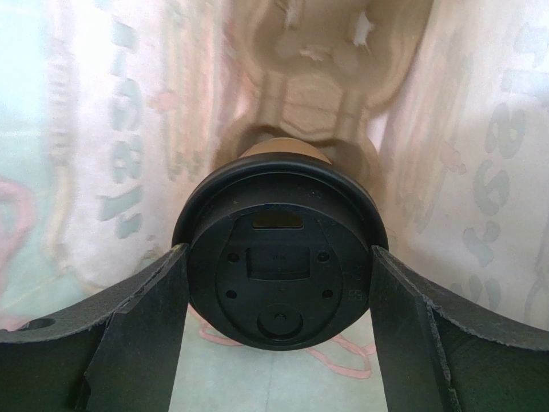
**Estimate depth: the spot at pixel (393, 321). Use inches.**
4

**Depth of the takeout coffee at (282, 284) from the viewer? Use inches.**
6

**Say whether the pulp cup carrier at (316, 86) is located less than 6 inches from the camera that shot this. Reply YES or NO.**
NO

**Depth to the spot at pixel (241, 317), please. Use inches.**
6

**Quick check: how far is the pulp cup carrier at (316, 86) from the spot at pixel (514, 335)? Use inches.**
6

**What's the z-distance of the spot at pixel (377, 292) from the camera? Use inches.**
5

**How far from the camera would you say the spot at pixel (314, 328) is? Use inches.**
6

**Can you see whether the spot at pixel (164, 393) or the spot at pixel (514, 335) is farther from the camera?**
spot at pixel (164, 393)

